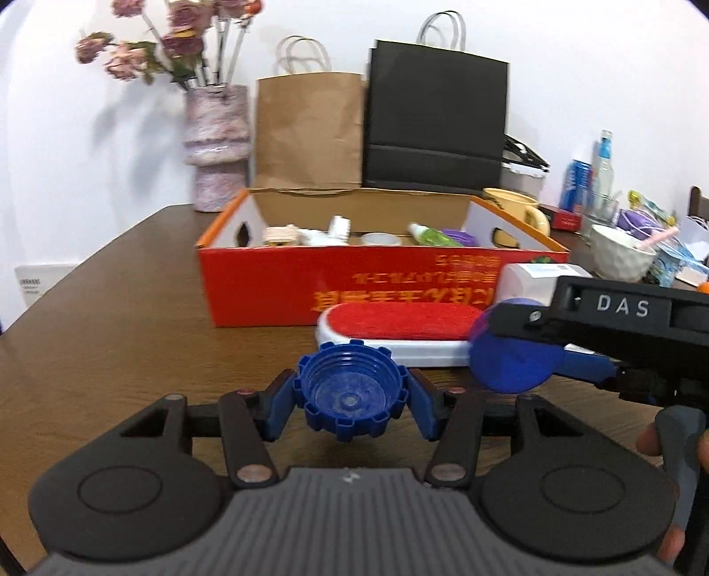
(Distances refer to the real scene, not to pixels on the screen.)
Between pixel (196, 180) and pixel (248, 116), the distance is 16.4 cm.
In this photo, of pixel (153, 276) and pixel (248, 116), the more distant one is pixel (248, 116).
The distance from the camera to pixel (387, 118) is 50.3 cm.
Pixel (196, 180) lies at roughly 55.0 cm from the camera.
